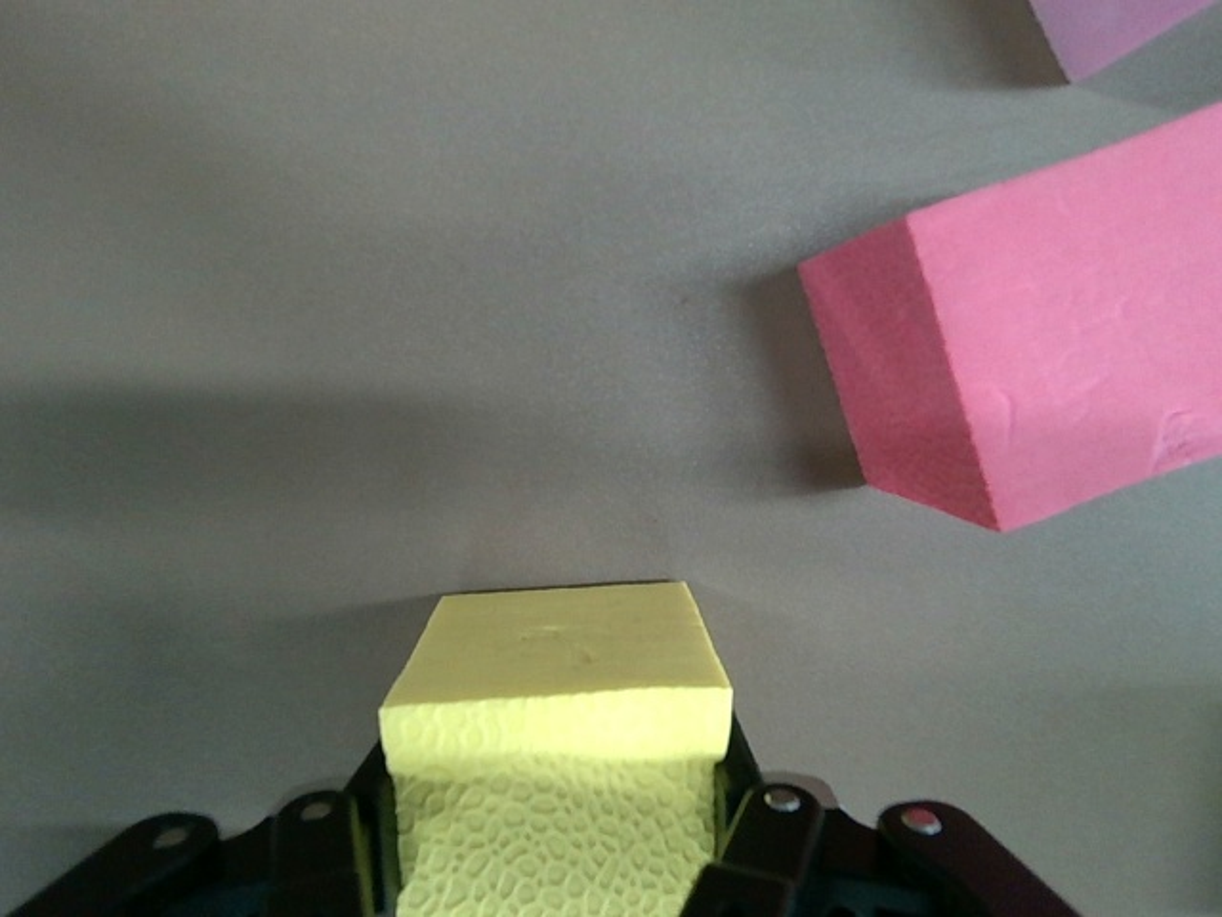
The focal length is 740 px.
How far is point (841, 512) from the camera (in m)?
0.189
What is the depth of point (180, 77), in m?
0.168
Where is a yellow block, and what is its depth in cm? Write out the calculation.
Pixel: (558, 717)
Opposite edges: (386, 749), (724, 749)
Size in pixels = 724 − 386 = 338 px
Physical size ≈ 5.7 cm
Distance = focal length × physical size / size in pixels = 740 × 5.7 / 338 = 12.5 cm
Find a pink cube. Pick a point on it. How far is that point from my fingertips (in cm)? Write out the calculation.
Where the fingertips would meet: at (566, 730), depth ≈ 16.4 cm
Pink cube: at (1020, 335), depth ≈ 12.7 cm
Ahead = object depth − fingertip depth = 12.7 − 16.4 = -3.7 cm
Right of the fingertips ≈ 8.1 cm
Down from the fingertips ≈ -8.2 cm
Distance = √(ahead² + right² + down²) = √((-3.7)² + 8.1² + (-8.2)²) = 12.1 cm
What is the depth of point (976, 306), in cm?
12.6
